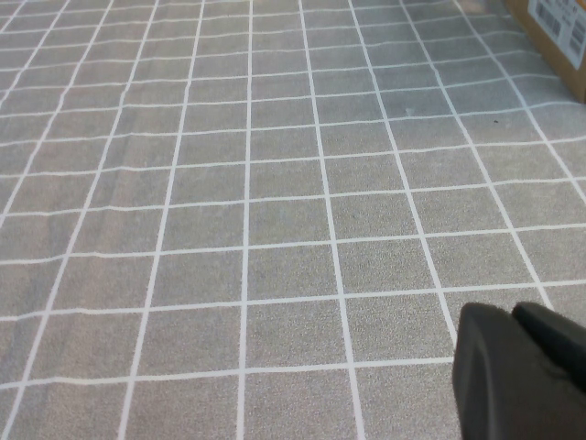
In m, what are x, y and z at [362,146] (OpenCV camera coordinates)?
(0.048, -0.058, 0.371)

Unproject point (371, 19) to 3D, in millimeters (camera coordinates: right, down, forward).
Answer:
(75, -197, 517)

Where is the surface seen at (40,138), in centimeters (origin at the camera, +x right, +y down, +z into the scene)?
(-17.6, -6.6, 39.7)

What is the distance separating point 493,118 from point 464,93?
0.119 ft

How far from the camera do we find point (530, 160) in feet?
1.15

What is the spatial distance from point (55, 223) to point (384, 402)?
0.710 ft

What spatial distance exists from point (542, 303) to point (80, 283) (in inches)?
9.15

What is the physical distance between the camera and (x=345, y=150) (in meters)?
0.37

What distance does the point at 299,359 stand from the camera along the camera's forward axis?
25.2cm

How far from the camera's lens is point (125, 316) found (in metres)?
0.28

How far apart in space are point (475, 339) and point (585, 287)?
0.693 ft

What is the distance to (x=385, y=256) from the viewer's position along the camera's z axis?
296 millimetres

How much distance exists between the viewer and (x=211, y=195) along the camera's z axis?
34.2cm

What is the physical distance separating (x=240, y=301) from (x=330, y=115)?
0.588 ft

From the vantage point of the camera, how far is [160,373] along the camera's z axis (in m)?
0.25

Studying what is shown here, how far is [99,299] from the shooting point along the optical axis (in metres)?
0.28

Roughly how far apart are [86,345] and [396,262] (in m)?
0.16

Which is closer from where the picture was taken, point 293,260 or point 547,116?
point 293,260

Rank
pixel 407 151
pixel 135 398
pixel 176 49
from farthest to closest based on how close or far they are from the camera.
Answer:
pixel 176 49, pixel 407 151, pixel 135 398

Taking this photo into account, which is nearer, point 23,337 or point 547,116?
point 23,337

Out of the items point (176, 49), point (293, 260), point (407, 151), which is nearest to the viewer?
point (293, 260)

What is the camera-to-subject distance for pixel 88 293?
0.944 ft

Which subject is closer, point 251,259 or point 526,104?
point 251,259
